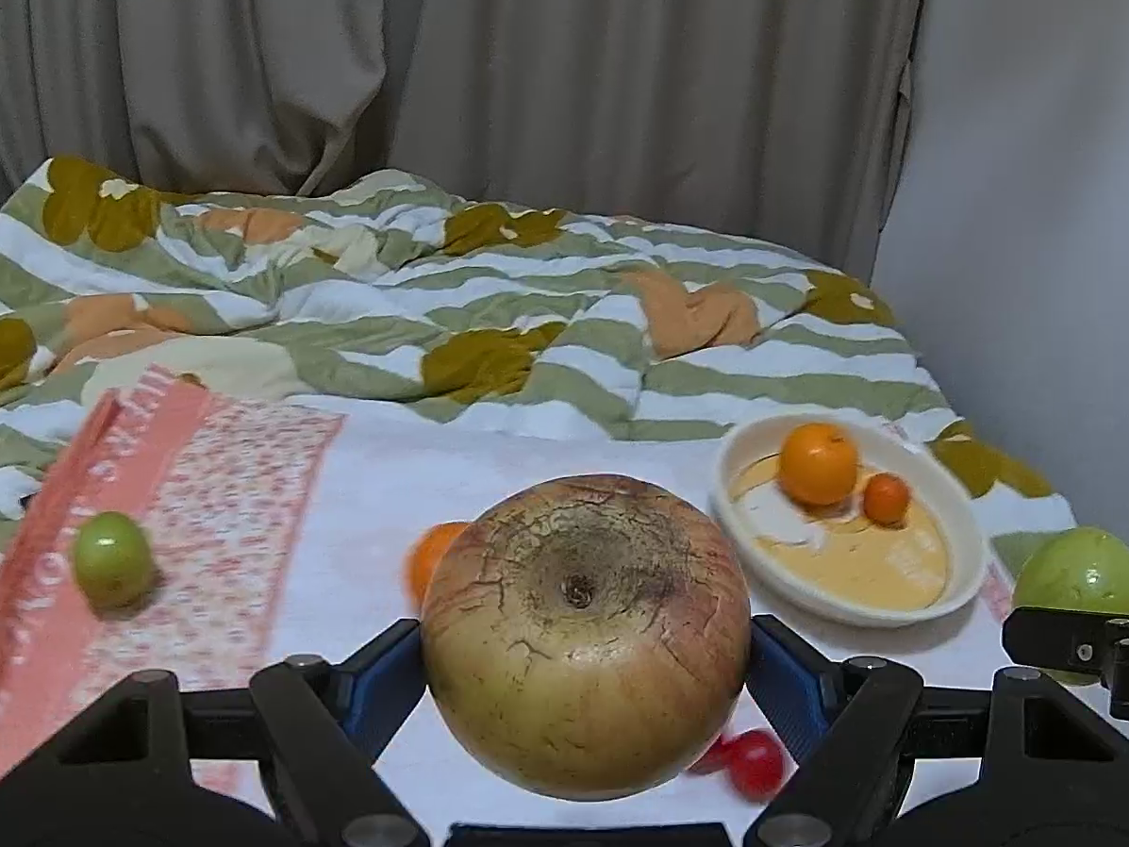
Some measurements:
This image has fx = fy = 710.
<question>With fingers that open to 4 inches, is the brown apple at x=587, y=615 too wide for the gripper to close around it? Answer yes or no.</question>
<answer>no</answer>
<question>The green fruit at x=110, y=556 stays put; to reach it, must the brown apple at x=587, y=615 move farther from the camera or closer to it?</question>
<answer>farther</answer>
<question>Measured against the brown apple at x=587, y=615, does the green fruit at x=110, y=556 sit left or right in the frame?</question>
<answer>left</answer>
